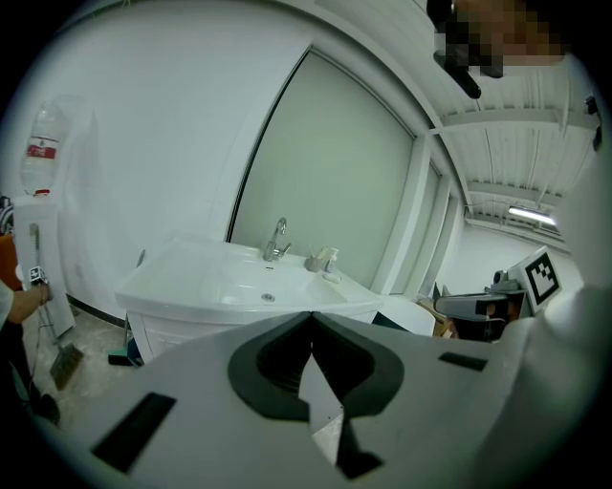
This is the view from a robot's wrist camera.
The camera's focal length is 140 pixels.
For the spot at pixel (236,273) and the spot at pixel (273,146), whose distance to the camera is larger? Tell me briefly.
That would be the spot at pixel (273,146).
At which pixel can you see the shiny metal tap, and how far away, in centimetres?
(270,251), 78 cm
